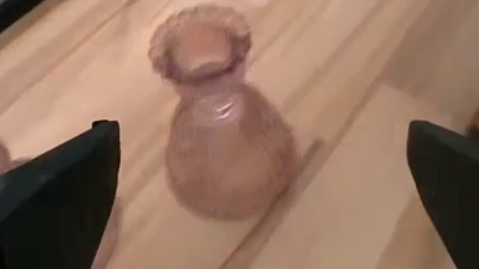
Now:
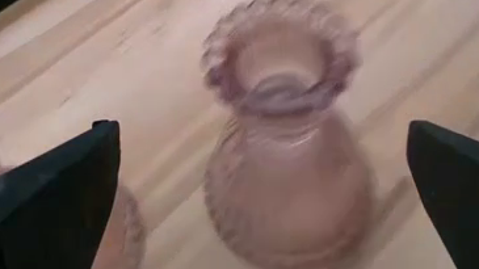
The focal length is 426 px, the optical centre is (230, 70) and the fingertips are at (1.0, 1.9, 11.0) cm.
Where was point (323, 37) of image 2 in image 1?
[230, 30]
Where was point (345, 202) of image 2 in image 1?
[273, 160]
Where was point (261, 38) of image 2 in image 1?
[189, 37]
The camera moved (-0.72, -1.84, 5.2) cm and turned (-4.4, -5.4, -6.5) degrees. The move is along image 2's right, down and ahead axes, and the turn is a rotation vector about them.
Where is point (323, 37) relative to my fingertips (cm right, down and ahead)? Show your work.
In image 1: (230, 30)
Lens distortion: small
Without the rotation = (230, 30) rotated by (4.4, 5.4, 6.5) degrees = (277, -1)
Parallax in x = 277 − 323 = -46 px
Pixels from centre = 277 − 230 = 47 px
Depth = (focal length × move right − pixels from centre × move ahead) / parallax = (426 × (-0.72) − 47 × 5.2) / (-46) = (-306.72 − 244.4) / (-46) = -551.12 / (-46) = 12.0 cm
Right of the camera = (x − centre x) × depth / focal length = (323 − 230) × 12.0 / 426 = 2.6 cm
Down from the camera = (y − centre y) × depth / focal length = (37 − 70) × 12.0 / 426 = -0.9 cm
From the fingertips = (right, down, depth) − fingertips = (2.6, -0.9, 12.0) − (1.0, 1.9, 11.0) = (1.6, -2.8, 1.0) cm
Between the fingers? no
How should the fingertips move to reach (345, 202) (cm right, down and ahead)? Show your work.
In image 1: (273, 160)
Lens distortion: small
Without the rotation = (273, 160) rotated by (4.4, 5.4, 6.5) degrees = (304, 134)
Parallax in y = 134 − 202 = -68 px
Pixels from centre = 134 − 70 = 64 px
Depth = (focal length × move down − pixels from centre × move ahead) / parallax = (426 × (-1.84) − 64 × 5.2) / (-68) = (-783.84 − 332.8) / (-68) = -1116.64 / (-68) = 16.4 cm
Right of the camera = (x − centre x) × depth / focal length = (345 − 230) × 16.4 / 426 = 4.4 cm
Down from the camera = (y − centre y) × depth / focal length = (202 − 70) × 16.4 / 426 = 5.1 cm
From the fingertips = (right, down, depth) − fingertips = (4.4, 5.1, 16.4) − (1.0, 1.9, 11.0) = (3.4, 3.2, 5.4) cm
Between the fingers? no
